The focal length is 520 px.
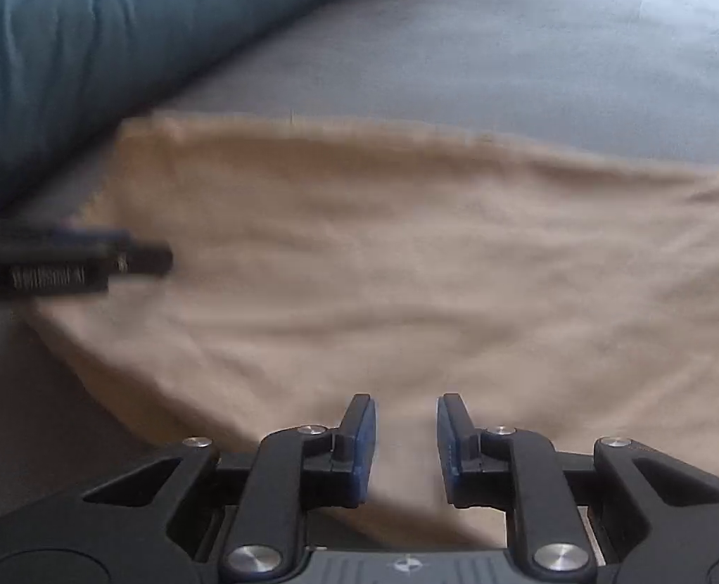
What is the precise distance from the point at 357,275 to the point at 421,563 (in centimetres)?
17.8

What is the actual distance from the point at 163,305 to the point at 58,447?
92 mm

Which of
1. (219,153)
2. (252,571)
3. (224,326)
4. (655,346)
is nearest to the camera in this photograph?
(252,571)

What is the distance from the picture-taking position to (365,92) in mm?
401

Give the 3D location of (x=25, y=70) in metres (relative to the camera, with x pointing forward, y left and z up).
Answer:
(0.346, 0.285, 0.182)

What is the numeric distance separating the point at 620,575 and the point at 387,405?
0.136m

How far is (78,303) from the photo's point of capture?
0.854ft

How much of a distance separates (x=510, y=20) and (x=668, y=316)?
409 mm

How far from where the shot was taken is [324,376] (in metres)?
0.201

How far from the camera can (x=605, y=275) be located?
0.204 m

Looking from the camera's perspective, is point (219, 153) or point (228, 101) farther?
point (228, 101)

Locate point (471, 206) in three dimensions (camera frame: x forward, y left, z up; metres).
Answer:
(0.249, -0.054, 0.042)

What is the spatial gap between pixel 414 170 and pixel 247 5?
352 millimetres

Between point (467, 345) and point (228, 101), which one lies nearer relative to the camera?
point (467, 345)

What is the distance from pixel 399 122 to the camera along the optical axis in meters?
0.359

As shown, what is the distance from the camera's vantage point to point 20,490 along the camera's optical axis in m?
0.209

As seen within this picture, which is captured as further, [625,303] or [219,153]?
[219,153]

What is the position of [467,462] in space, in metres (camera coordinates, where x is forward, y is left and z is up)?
(0.092, -0.020, -0.032)

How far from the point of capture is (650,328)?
18.2cm

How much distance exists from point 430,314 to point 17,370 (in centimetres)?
24.5

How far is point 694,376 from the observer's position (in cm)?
16.5

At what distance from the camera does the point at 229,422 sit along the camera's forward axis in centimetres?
19.0

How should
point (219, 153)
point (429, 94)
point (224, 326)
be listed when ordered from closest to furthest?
point (224, 326) < point (219, 153) < point (429, 94)
